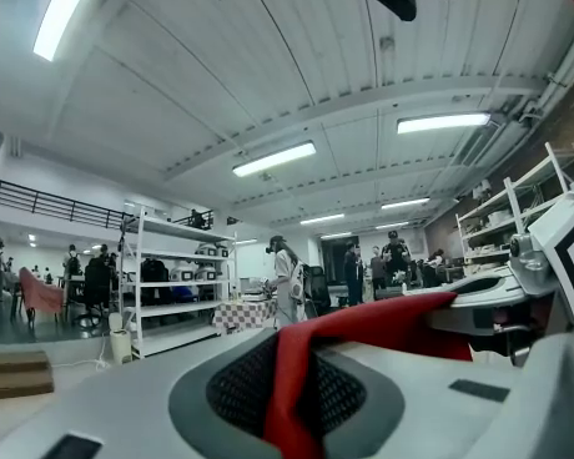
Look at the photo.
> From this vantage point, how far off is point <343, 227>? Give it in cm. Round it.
I'd estimate 534 centimetres.
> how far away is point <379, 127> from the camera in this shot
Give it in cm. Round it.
I'd say 242 centimetres.
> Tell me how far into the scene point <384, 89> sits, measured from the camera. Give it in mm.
The camera is 1746 millimetres from point <384, 89>.
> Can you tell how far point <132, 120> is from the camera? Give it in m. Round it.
1.75 metres, roughly.
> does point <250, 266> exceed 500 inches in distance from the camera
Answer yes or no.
no
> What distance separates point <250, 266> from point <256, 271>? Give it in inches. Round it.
They're about 11 inches apart.
